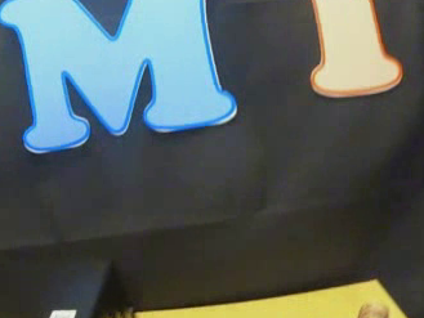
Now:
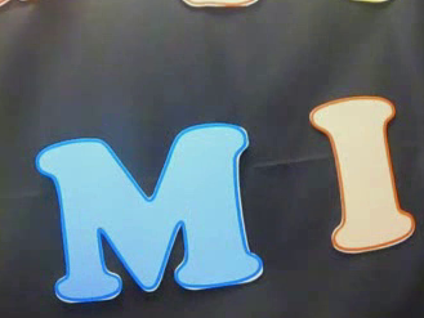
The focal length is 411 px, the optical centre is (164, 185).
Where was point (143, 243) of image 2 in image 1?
[109, 84]
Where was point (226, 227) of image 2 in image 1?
[195, 63]
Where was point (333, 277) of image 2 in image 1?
[313, 122]
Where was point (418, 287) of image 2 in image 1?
[408, 142]
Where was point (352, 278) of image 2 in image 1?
[335, 125]
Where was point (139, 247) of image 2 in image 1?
[105, 88]
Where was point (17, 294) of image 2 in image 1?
out of view
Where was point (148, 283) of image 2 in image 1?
[117, 126]
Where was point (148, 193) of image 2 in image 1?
[112, 33]
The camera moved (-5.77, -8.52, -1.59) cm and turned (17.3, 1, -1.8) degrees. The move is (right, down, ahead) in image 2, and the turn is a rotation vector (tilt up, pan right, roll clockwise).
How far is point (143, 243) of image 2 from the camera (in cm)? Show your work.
Match in image 1: (109, 84)
Lens distortion: too large to triangulate
Depth ≈ 62.2 cm
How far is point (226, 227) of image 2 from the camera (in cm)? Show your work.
Match in image 1: (195, 63)
Lens distortion: too large to triangulate
Depth ≈ 62.1 cm
